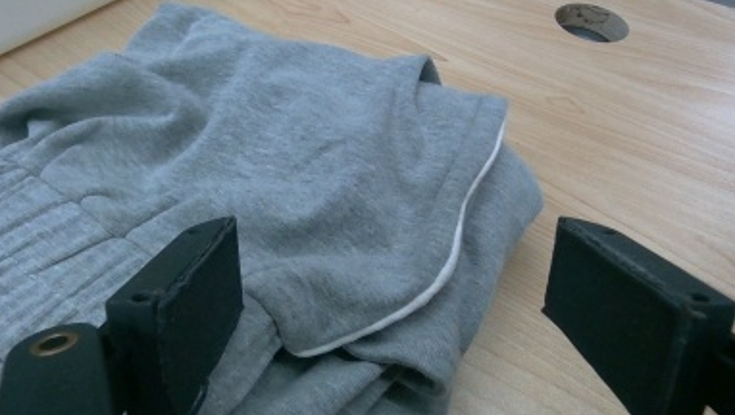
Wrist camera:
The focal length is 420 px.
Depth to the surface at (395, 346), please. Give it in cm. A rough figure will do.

I'd estimate 12cm.

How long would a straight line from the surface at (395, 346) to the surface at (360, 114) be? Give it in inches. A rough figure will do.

About 3in apart.

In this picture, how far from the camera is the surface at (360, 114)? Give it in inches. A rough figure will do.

Depth: 6in.

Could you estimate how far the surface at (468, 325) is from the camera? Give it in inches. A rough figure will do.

Roughly 5in from the viewpoint.

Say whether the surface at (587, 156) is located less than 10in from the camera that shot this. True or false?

True.

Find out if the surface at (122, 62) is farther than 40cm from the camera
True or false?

False.

